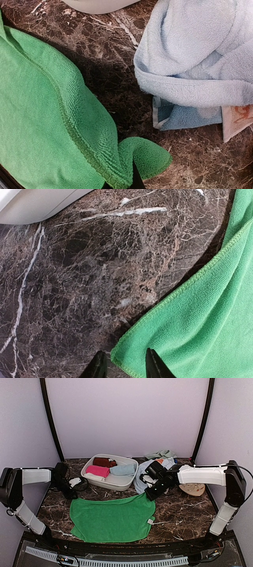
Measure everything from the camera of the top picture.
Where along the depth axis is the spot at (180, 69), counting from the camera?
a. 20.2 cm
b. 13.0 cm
b. 13.0 cm
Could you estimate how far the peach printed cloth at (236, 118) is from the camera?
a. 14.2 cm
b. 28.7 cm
a. 14.2 cm
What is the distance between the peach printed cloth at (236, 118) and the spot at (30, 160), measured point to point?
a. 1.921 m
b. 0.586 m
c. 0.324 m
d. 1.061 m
c. 0.324 m
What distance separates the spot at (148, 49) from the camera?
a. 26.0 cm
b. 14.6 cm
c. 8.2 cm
b. 14.6 cm
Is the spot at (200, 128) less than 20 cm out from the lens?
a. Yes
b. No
a. Yes
